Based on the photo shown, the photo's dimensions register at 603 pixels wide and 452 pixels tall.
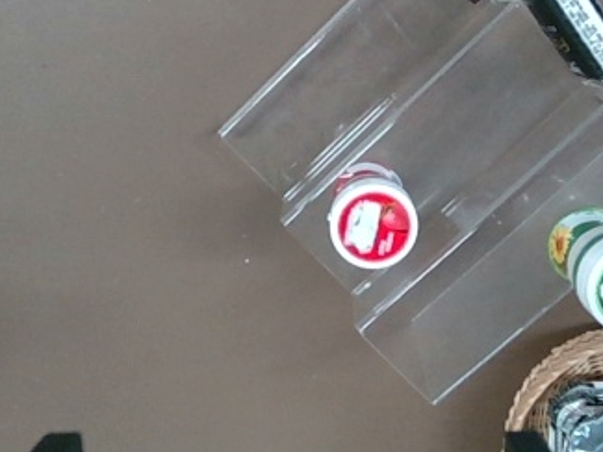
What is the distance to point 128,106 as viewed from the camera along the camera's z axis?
59.7cm

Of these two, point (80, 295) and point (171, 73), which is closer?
point (171, 73)

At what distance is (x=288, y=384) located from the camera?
25.85 inches

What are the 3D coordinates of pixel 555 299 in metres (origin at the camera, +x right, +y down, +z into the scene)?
(0.182, 0.053, 0.521)

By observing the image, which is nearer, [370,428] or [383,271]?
[383,271]

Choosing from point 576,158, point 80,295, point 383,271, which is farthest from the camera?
point 80,295

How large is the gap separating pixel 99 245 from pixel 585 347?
415 millimetres

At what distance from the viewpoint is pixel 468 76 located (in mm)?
574

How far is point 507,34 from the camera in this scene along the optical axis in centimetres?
56.3

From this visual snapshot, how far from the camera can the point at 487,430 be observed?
665 millimetres

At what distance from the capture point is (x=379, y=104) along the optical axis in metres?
0.584

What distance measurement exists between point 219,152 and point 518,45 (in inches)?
10.02

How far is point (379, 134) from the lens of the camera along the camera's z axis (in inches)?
23.17

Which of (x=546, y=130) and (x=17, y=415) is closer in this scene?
(x=546, y=130)

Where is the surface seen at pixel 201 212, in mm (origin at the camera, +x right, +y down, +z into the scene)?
(-83, -12, 618)

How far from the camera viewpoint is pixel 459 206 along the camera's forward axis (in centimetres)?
59.6

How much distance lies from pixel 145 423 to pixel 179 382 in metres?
0.050

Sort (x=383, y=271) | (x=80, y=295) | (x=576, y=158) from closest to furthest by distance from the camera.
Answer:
(x=576, y=158)
(x=383, y=271)
(x=80, y=295)

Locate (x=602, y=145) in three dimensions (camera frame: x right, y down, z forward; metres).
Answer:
(0.201, -0.054, 0.479)

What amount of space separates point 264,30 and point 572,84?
0.249 meters

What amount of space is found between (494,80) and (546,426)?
0.985 feet

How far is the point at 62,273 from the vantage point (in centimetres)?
64.0

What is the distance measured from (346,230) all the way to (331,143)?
0.636ft
